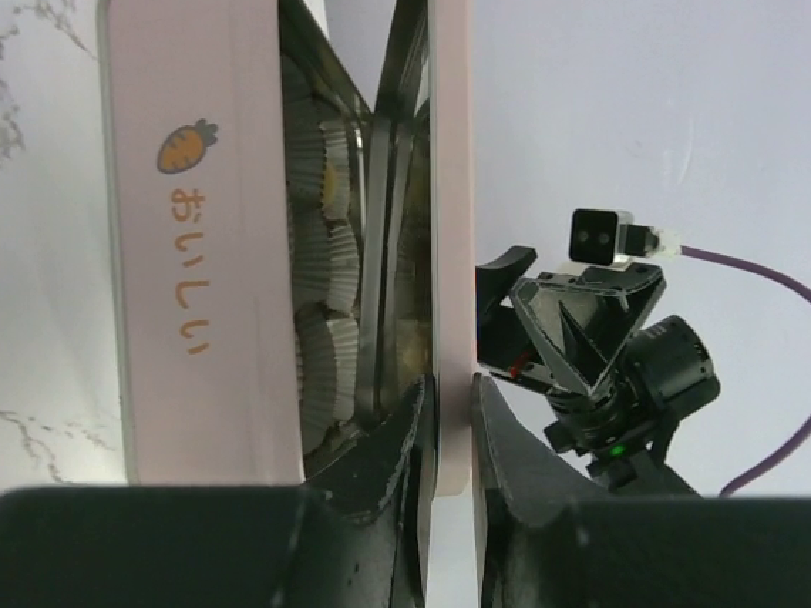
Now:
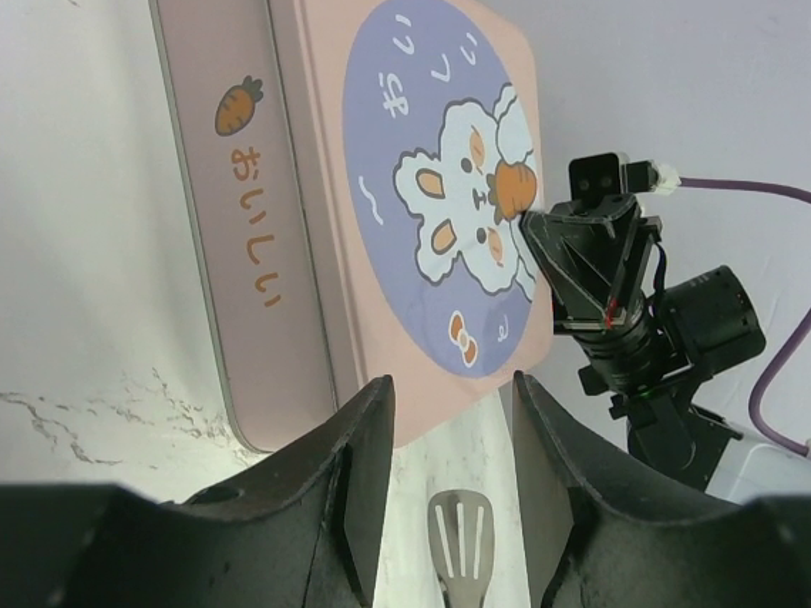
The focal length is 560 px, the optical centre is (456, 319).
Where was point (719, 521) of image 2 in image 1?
on the gripper
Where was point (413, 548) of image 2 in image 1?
hidden
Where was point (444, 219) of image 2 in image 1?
moved
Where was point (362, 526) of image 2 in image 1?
on the gripper
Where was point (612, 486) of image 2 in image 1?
on the gripper
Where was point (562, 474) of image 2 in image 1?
on the gripper
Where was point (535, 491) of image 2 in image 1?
on the gripper
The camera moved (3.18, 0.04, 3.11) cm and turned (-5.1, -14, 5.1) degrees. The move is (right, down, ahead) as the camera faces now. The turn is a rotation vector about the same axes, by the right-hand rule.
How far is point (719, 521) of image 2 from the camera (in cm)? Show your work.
Same point in image 1: it moves with the camera, so can't triangulate
Estimated depth ≈ 3.7 cm
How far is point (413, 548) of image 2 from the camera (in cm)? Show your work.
Same point in image 1: hidden, so can't triangulate
Estimated depth ≈ 32.8 cm
